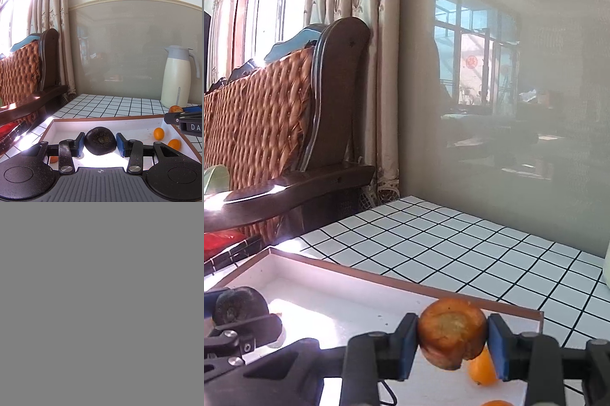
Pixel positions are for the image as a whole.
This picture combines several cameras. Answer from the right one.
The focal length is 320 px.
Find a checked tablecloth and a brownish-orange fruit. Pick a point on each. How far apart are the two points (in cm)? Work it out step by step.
Checked tablecloth: at (462, 246), depth ≈ 48.4 cm
Brownish-orange fruit: at (453, 334), depth ≈ 12.0 cm
Offset across the image ≈ 3.5 cm
Depth offset = 48.4 - 12.0 = 36.4 cm
Total distance = √(offset across the image² + depth offset²) = √(3.5² + 36.4²) = 36.6 cm
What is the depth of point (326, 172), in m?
0.570
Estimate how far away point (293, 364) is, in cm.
7.3
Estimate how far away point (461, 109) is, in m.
0.574
